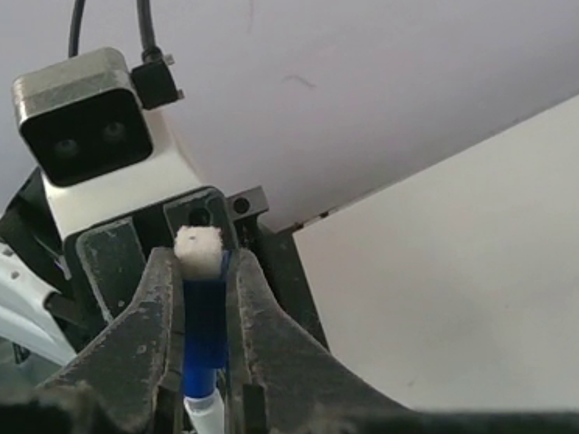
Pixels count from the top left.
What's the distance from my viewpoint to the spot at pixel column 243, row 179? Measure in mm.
737 mm
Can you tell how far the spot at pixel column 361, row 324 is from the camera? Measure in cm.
58 cm
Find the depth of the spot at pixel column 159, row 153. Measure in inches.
10 in
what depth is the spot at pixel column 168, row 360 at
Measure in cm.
9 cm
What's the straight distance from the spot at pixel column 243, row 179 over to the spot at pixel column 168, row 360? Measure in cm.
65 cm
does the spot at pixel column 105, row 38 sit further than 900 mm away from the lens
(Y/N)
N
